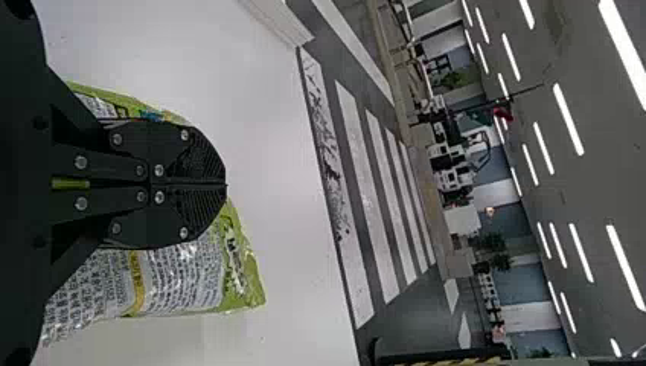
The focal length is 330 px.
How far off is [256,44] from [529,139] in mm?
9808

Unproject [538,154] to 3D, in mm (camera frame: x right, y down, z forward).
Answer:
(5233, -667, 8179)

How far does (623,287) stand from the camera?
515.6cm

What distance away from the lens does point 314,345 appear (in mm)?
402

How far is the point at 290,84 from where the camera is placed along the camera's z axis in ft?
1.804

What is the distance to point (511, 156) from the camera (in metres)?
12.507

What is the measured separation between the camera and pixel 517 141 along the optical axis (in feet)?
34.063

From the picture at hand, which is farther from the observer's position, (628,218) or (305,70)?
(628,218)

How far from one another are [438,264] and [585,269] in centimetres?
354.8

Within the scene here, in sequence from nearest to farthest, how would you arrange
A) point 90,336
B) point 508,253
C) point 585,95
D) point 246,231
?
point 90,336, point 246,231, point 585,95, point 508,253

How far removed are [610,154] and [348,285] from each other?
4260mm

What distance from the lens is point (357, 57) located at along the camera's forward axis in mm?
4697

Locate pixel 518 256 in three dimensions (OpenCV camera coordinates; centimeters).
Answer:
(753.3, 298.3, 1300.4)

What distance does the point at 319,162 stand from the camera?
97.42 inches

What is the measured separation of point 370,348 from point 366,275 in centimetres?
54.8

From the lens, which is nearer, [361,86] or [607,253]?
[361,86]

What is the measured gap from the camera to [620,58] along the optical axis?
3.346 metres

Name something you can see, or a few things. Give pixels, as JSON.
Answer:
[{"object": "green bag", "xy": [243, 266]}]
